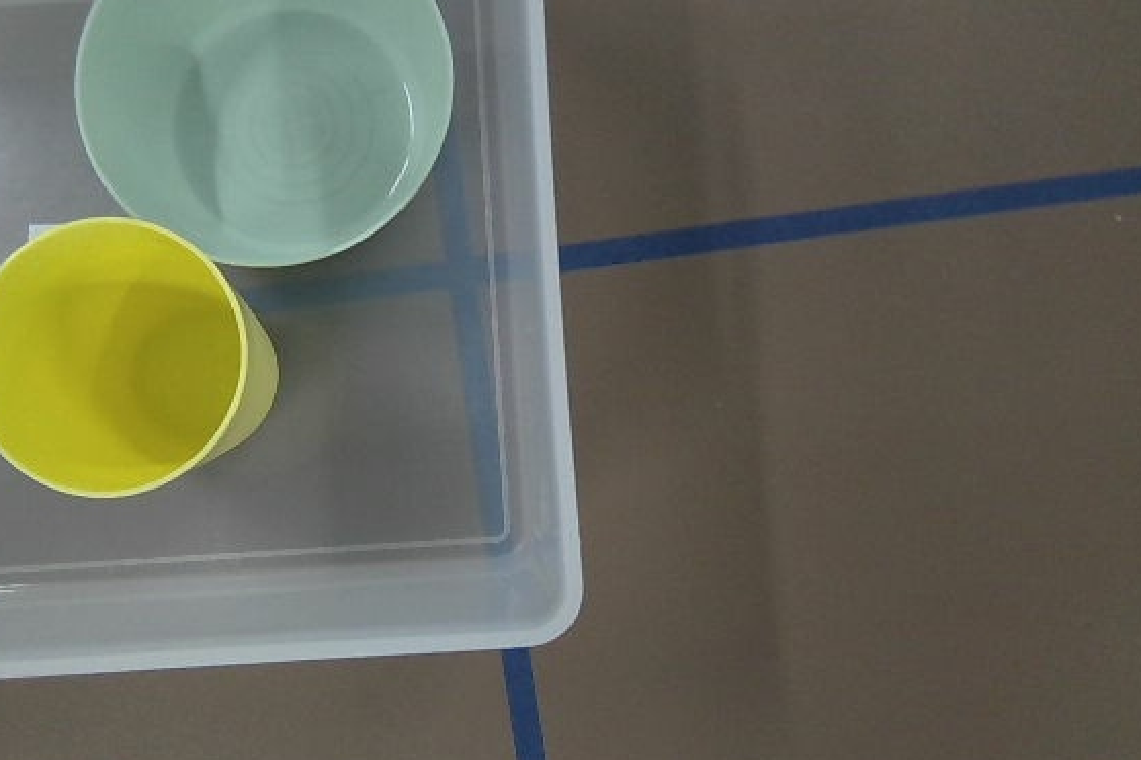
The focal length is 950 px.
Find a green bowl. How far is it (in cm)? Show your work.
Position in the image: (263, 70)
Opposite edges: (76, 83), (451, 83)
Apparent span = 451 - 76 = 375 px
Actual span ≈ 12.3 cm
Depth = focal length · actual span / apparent span = 950 · 12.3 / 375 = 31.2 cm
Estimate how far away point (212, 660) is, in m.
0.234
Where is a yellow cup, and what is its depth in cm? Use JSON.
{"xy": [121, 367], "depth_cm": 32.7}
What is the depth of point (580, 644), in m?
0.336
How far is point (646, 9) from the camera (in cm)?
34.8
